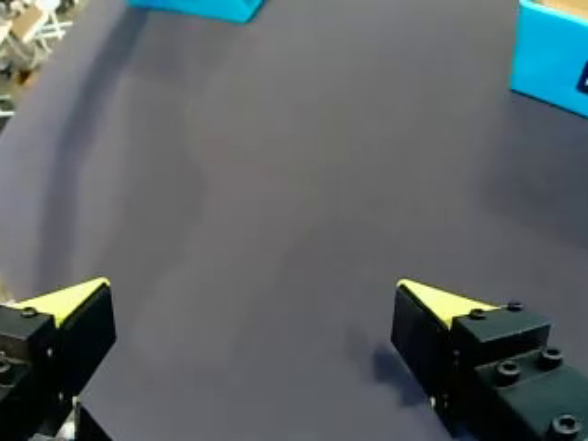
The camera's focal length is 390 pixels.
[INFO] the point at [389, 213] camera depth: 0.414 m
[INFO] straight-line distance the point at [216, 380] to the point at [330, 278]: 0.181 m
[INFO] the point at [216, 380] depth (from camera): 0.433 m
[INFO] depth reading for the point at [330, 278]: 0.420 m
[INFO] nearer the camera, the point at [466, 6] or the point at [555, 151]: The point at [555, 151]
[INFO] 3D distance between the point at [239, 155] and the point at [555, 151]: 0.390 m
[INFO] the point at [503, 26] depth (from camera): 0.408 m
